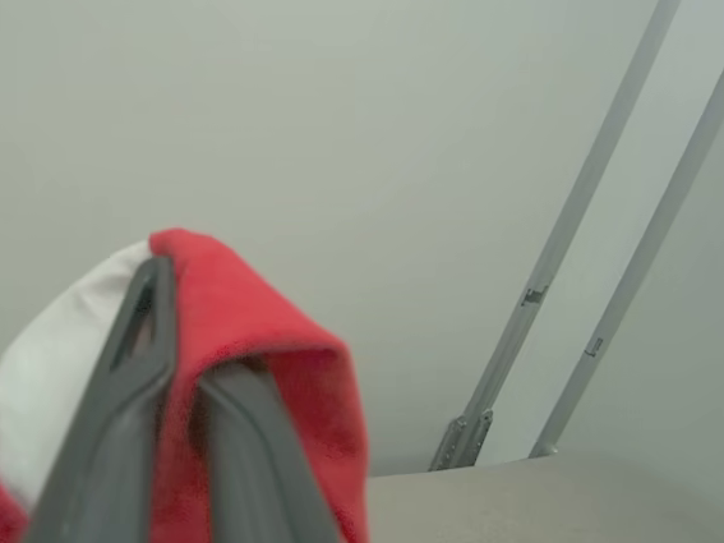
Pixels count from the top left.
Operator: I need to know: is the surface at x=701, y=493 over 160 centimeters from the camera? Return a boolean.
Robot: False
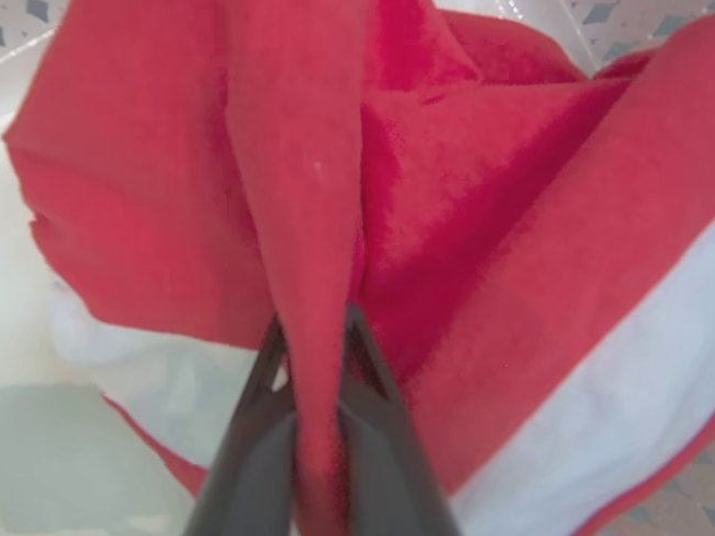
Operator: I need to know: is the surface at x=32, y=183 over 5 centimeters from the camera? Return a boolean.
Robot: True
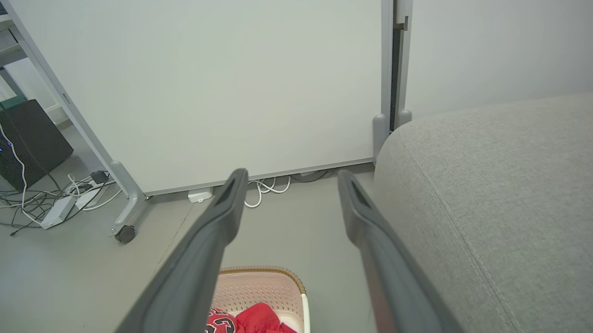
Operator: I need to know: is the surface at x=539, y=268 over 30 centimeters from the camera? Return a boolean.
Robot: False
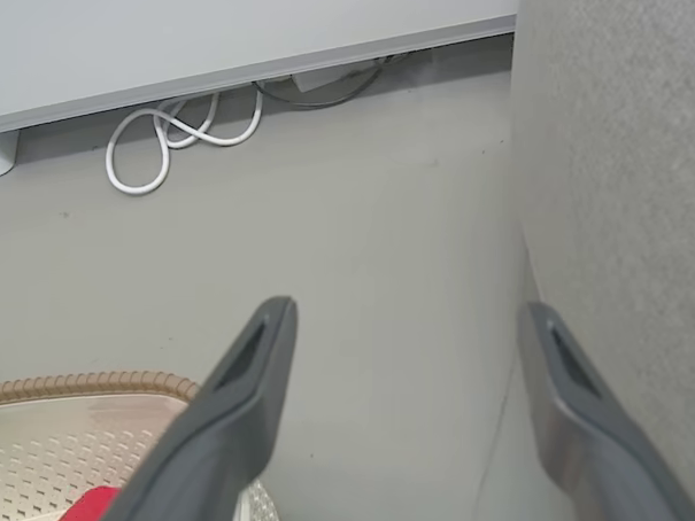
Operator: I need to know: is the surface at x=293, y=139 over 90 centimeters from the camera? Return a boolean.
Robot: False
